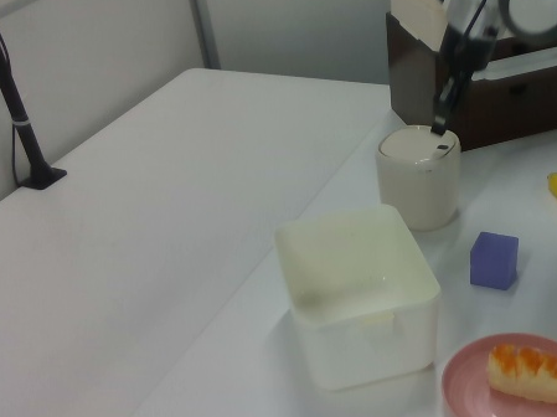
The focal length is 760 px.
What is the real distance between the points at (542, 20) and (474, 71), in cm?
19.3
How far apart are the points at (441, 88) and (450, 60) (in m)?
0.06
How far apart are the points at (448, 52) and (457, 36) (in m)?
0.03
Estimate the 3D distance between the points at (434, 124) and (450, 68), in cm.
11.0
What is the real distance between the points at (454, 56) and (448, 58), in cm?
1.2
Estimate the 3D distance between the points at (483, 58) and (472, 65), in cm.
1.8
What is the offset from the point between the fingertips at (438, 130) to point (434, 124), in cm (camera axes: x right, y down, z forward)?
-0.7, -0.6, -2.0
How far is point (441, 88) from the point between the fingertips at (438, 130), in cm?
8.2
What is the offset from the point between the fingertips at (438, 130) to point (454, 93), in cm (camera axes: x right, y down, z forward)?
1.8, -4.2, -7.8
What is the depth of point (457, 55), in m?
1.08
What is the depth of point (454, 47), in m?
1.08
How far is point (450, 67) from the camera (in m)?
1.10
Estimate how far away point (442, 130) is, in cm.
119.4
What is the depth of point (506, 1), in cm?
92.7
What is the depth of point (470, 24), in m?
1.04
